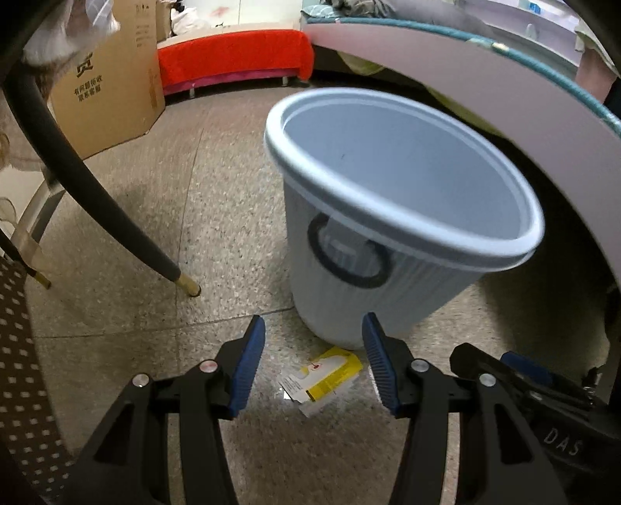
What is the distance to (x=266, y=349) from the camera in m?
0.319

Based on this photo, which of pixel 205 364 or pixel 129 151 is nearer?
pixel 205 364

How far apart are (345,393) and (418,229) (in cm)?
26.7

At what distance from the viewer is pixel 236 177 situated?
1.713 ft

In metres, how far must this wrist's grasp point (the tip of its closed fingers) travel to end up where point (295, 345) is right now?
0.217

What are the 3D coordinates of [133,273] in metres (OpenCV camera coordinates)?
(-0.331, 0.025, 0.350)

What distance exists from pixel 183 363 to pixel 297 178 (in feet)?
1.004

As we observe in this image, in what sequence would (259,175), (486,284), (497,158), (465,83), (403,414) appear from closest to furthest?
1. (403,414)
2. (497,158)
3. (465,83)
4. (486,284)
5. (259,175)

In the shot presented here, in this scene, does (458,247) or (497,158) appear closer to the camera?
(458,247)

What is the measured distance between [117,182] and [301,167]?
27.94 inches

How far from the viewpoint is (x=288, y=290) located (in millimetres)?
377

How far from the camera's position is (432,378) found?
6.6 centimetres

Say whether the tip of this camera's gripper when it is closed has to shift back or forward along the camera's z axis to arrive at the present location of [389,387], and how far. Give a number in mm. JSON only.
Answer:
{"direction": "back", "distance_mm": 58}

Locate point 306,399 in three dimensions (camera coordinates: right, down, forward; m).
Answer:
(-0.007, 0.167, 0.250)

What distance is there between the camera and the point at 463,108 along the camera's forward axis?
1.035ft

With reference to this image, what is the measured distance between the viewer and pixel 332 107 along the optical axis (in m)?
0.223

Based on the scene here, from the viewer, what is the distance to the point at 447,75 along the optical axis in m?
0.297

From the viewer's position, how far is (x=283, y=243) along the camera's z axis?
425 mm

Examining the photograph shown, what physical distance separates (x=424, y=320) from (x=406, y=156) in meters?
0.264

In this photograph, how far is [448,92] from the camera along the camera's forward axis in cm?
31.5

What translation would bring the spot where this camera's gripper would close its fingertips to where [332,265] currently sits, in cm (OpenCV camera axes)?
(1.4, -3.0, 2.9)

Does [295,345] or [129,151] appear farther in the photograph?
[129,151]

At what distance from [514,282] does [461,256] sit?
0.519 meters

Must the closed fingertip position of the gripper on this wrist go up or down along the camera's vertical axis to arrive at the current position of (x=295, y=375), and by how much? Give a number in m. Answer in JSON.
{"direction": "down", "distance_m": 0.118}

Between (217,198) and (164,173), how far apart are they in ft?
0.734

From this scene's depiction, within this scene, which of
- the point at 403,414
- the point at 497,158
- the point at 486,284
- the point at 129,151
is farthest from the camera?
the point at 129,151

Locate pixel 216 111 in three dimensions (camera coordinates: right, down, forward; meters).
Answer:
(-0.398, -0.613, 0.792)
